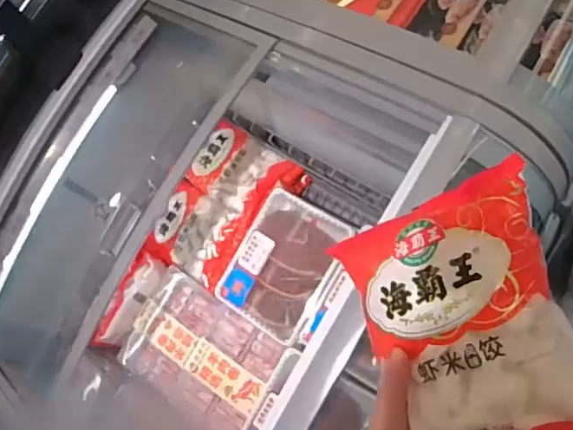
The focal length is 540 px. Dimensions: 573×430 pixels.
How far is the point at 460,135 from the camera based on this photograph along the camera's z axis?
619 mm

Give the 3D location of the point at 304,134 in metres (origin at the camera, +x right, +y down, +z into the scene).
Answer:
(0.031, -0.139, 0.932)

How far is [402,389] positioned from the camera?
0.369 m

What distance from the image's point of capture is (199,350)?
0.965 meters

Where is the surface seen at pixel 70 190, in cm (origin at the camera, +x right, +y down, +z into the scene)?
(-41.3, -3.6, 94.5)

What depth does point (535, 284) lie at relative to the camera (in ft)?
1.048

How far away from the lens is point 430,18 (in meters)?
0.926

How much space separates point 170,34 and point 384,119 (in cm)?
48.0

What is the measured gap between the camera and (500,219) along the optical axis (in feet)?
1.121

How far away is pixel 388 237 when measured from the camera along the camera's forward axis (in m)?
0.395

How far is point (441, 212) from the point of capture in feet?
1.214

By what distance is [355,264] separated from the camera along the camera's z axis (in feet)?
1.340

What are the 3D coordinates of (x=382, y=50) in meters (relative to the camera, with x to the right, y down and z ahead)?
(0.122, -0.219, 0.682)
